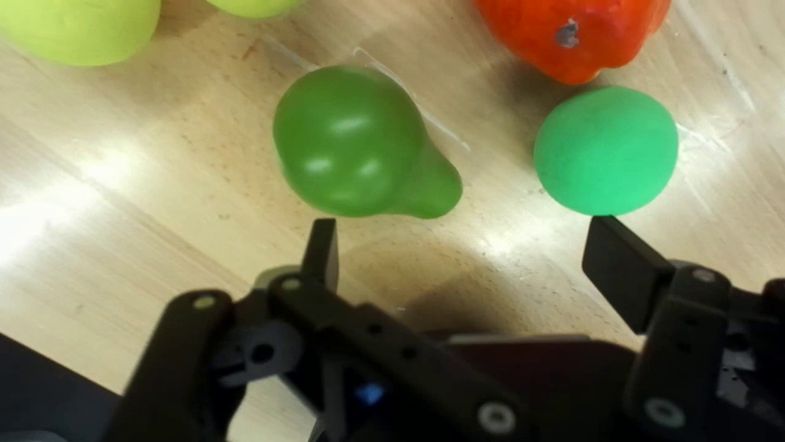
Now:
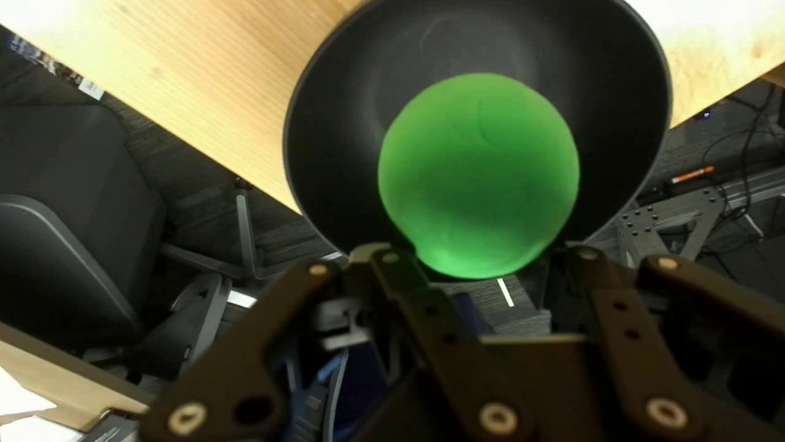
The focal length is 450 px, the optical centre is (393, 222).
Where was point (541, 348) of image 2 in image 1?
on the gripper
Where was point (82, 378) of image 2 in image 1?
out of view
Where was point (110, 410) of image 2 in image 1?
out of view
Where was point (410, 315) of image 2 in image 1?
on the gripper
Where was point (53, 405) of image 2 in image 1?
out of view
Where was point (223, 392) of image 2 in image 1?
on the gripper
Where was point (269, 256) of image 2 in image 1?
out of view
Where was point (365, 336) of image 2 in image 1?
on the gripper
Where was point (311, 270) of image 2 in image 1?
on the gripper
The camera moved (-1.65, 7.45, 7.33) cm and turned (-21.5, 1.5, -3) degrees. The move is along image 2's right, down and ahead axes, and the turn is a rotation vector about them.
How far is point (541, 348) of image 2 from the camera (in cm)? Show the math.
In image 1: it moves with the camera, so can't triangulate
Depth ≈ 9.2 cm
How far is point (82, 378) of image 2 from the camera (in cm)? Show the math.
In image 1: out of view, so can't triangulate
Depth ≈ 104.9 cm
